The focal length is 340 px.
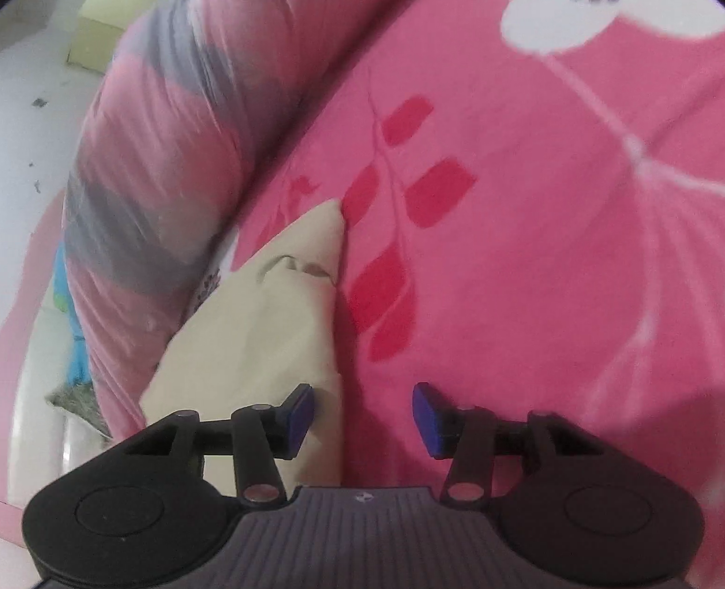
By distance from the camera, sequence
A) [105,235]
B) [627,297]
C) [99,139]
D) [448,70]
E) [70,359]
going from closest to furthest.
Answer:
[627,297], [448,70], [99,139], [105,235], [70,359]

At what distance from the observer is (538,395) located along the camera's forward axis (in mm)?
111

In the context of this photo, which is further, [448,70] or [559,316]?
[448,70]

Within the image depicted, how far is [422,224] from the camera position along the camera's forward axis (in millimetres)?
197

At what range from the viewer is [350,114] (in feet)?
1.038

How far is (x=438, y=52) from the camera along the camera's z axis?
0.235 meters

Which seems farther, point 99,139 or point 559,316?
point 99,139

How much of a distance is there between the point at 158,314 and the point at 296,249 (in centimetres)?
34.2

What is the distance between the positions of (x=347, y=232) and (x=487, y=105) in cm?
13.4

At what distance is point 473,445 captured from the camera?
7.2 centimetres

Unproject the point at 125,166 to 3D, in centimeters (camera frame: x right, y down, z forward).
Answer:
(-27.5, -15.2, 31.8)

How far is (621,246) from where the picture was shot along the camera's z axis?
0.102 meters

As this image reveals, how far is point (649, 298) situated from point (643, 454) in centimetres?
5.2

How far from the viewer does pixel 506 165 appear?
162 mm

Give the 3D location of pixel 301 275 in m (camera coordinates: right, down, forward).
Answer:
(-0.037, -0.012, 0.212)

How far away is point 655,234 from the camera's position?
92mm

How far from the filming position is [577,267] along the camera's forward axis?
0.379 ft

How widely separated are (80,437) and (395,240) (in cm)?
100.1

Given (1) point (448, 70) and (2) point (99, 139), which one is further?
(2) point (99, 139)

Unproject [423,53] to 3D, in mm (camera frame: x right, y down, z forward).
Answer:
(53, -214, 251)

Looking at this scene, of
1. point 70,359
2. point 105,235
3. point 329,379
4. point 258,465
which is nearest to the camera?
point 258,465

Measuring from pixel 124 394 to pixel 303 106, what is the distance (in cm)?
51.5

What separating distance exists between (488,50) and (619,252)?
7.20 inches
